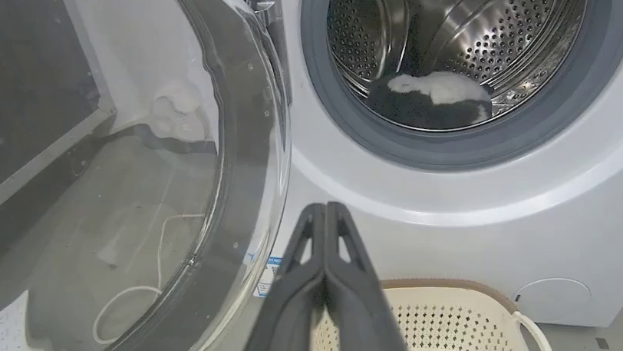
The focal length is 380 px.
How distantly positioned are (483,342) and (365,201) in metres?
0.280

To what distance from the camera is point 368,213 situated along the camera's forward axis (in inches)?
20.70

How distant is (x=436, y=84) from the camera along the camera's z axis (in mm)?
605

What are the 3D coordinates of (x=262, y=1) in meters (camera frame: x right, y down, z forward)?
(-0.053, -0.187, 0.413)

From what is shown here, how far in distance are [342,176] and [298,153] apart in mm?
69

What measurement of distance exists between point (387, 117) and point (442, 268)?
24.7 centimetres

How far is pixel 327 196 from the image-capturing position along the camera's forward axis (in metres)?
0.516

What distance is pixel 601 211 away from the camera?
449 millimetres

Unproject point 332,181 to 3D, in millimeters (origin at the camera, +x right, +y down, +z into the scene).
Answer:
(29, 10, 527)

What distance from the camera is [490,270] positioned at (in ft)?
1.780

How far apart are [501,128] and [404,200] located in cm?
15.6

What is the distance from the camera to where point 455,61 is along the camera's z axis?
0.721 metres

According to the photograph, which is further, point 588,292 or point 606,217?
point 588,292

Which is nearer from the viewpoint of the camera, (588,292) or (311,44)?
(311,44)

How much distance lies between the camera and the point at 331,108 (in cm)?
47.0

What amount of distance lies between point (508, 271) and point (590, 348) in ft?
0.746

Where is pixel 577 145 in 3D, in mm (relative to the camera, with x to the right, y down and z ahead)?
(316, -36, 428)

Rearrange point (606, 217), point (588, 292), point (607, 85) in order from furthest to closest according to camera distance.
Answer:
1. point (588, 292)
2. point (606, 217)
3. point (607, 85)

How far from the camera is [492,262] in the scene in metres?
0.531

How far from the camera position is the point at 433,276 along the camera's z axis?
1.869 feet

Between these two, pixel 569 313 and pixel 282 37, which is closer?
pixel 282 37

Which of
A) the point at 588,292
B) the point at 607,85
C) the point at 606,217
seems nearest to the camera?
the point at 607,85

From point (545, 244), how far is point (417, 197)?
0.187 m
